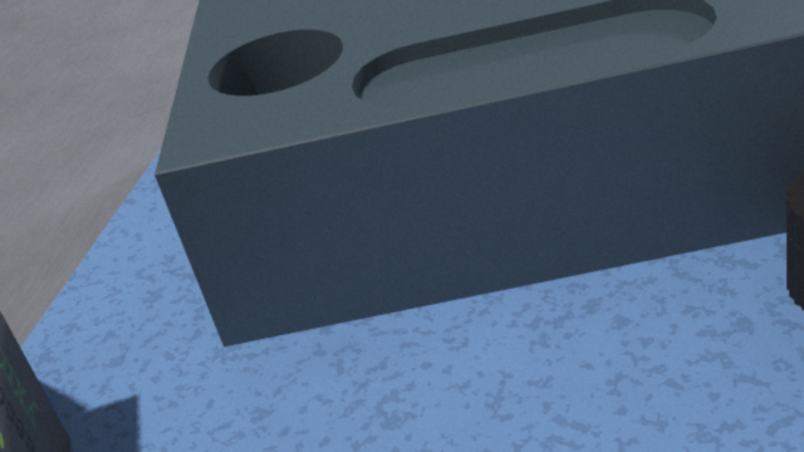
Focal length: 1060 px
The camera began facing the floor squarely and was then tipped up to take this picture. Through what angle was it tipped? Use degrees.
56
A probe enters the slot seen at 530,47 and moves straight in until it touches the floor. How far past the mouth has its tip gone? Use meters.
0.005
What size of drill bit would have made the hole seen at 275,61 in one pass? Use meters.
0.040
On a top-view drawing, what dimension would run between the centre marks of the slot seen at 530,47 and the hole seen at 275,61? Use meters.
0.074
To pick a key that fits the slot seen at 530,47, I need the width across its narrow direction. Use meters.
0.035
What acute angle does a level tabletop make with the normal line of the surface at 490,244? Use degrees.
0
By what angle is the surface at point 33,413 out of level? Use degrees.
90
